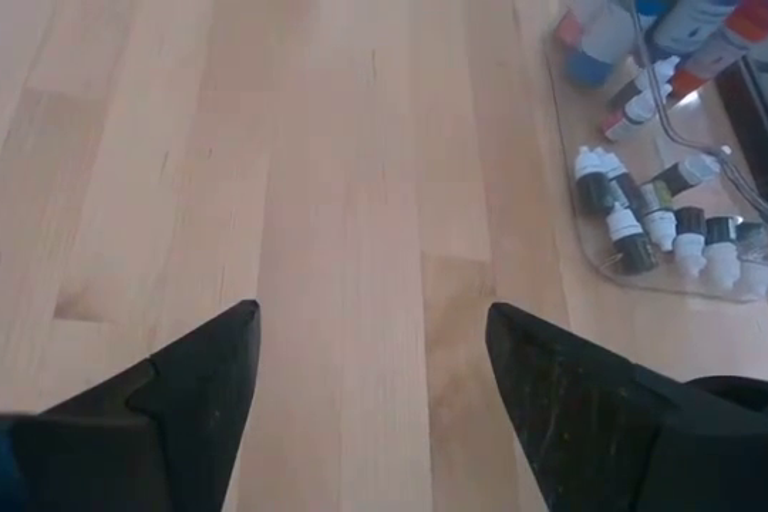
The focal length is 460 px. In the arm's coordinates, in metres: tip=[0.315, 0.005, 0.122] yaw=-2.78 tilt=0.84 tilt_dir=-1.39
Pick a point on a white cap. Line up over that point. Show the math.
White cap: pixel (690, 241)
Going straight down, the gripper lands at: (296, 410)
Offset right in the picture ≈ 0.249 m
Offset up in the picture ≈ 0.109 m
Picture right, in the arm's axes = (cos(yaw), sin(yaw)) = (cos(-2.78), sin(-2.78)) = (-0.935, -0.354)
Picture up, in the arm's axes = (-sin(yaw), cos(yaw)) = (0.354, -0.935)
Move = offset right × picture right + offset up × picture up = 0.249 × (-0.935, -0.354) + 0.109 × (0.354, -0.935) = (-0.194, -0.190) m
Target = tip + move = (0.315, 0.005) + (-0.194, -0.190) = (0.121, -0.185) m
Length of the move = √((-0.194)² + (-0.190)²) = 0.272 m
Lined up already (within 0.02 m)? 0.272 ≥ 0.02, so no
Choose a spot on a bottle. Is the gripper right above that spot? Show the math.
Bottle: pixel (630, 118)
Going straight down, the gripper lands at: (296, 410)
Offset right in the picture ≈ 0.222 m
Offset up in the picture ≈ 0.196 m
Picture right, in the arm's axes = (cos(yaw), sin(yaw)) = (cos(-2.78), sin(-2.78)) = (-0.935, -0.354)
Picture up, in the arm's axes = (-sin(yaw), cos(yaw)) = (0.354, -0.935)
Move = offset right × picture right + offset up × picture up = 0.222 × (-0.935, -0.354) + 0.196 × (0.354, -0.935) = (-0.138, -0.262) m
Target = tip + move = (0.315, 0.005) + (-0.138, -0.262) = (0.177, -0.257) m
Length of the move = √((-0.138)² + (-0.262)²) = 0.296 m
Lined up (within 0.02 m)? 0.296 ≥ 0.02, so no
